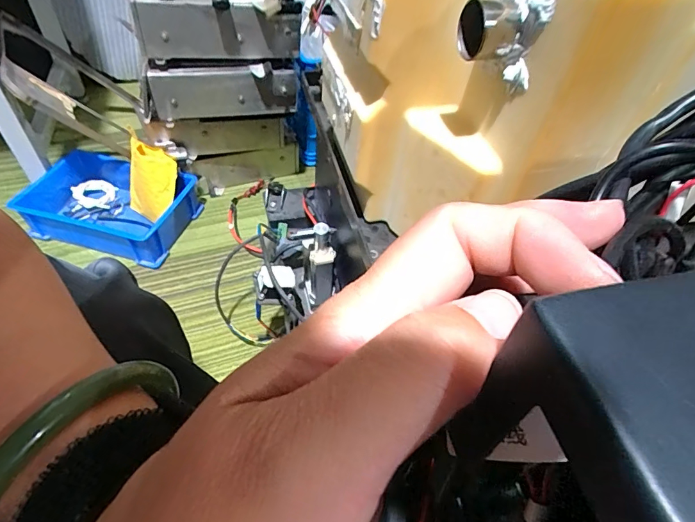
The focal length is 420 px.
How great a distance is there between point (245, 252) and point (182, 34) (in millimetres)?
392

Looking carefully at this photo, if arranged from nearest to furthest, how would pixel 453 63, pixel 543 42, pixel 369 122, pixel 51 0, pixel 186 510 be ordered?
pixel 186 510 → pixel 543 42 → pixel 453 63 → pixel 369 122 → pixel 51 0

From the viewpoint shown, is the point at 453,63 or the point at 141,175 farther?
the point at 141,175

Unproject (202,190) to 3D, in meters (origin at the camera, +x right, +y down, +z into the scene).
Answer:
(-0.331, -0.160, 0.960)

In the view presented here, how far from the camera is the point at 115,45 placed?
1.21 metres

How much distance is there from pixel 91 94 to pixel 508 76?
1283mm

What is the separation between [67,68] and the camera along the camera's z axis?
3.642 ft

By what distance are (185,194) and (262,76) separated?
28.8 centimetres

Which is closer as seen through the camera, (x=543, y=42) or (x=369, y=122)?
(x=543, y=42)

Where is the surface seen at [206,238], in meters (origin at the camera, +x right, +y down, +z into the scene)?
(-0.294, -0.046, 0.876)

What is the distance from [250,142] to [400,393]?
927mm

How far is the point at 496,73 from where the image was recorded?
26.0cm

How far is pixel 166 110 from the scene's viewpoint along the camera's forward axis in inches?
30.23

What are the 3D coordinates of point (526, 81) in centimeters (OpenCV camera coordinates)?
(10.3, -10.4, 24.2)

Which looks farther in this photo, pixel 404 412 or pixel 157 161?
pixel 157 161

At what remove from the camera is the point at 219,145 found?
0.88 m

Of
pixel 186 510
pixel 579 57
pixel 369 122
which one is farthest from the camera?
pixel 369 122

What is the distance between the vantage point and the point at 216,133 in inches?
33.53

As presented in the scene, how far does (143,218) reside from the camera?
2.917ft

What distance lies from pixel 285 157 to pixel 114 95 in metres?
0.58

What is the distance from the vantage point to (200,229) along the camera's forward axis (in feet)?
2.92

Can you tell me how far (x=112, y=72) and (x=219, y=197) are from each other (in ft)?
2.12

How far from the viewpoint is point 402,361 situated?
0.223 feet
